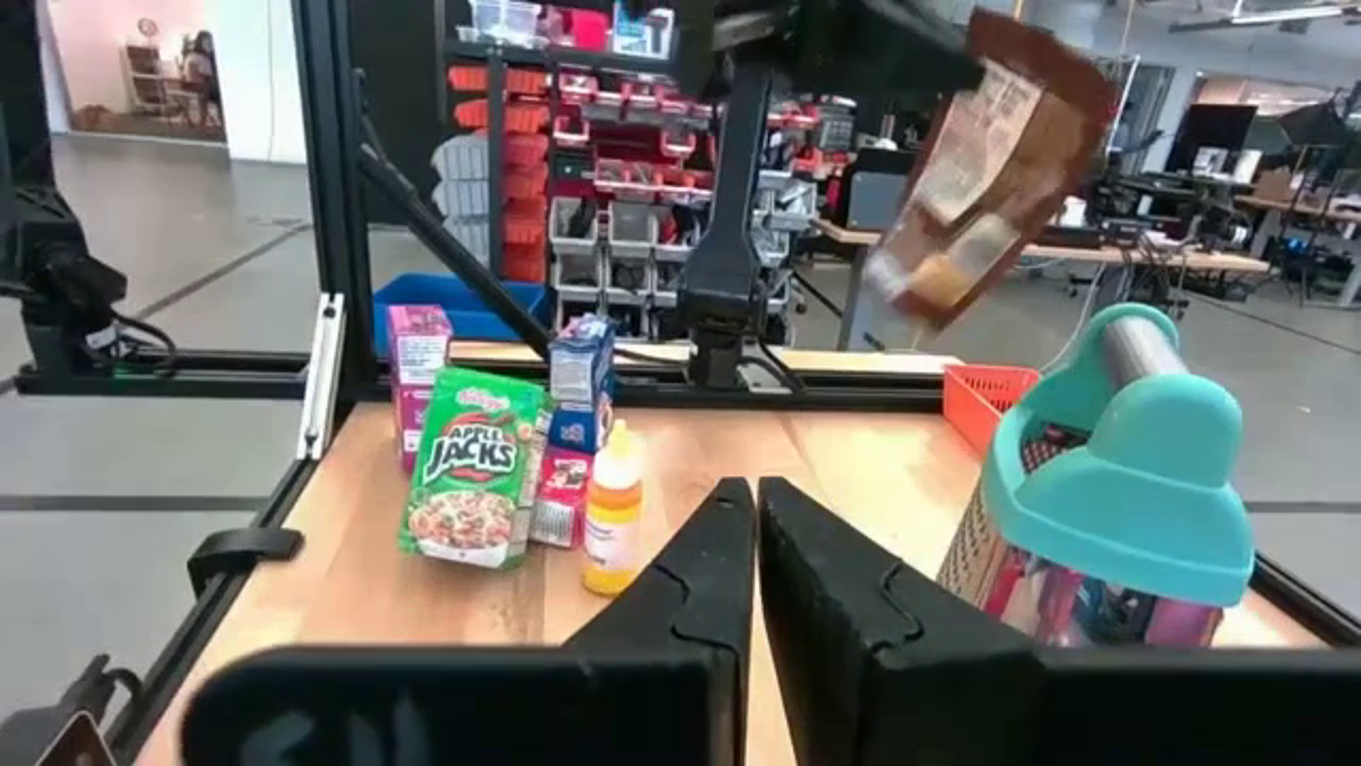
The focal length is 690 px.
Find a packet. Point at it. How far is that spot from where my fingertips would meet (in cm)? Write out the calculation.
Where the fingertips would meet: at (750, 504), depth ≈ 10.9 cm
Packet: at (475, 477), depth ≈ 43.8 cm
Ahead = object depth - fingertip depth = 43.8 - 10.9 = 32.9 cm
Right of the fingertips ≈ -14.4 cm
Down from the fingertips ≈ 3.9 cm
Total distance = √(ahead² + right² + down²) = √(32.9² + (-14.4)² + 3.9²) = 36.1 cm
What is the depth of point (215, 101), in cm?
466.7
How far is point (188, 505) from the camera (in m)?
1.805
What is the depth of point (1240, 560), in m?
0.211
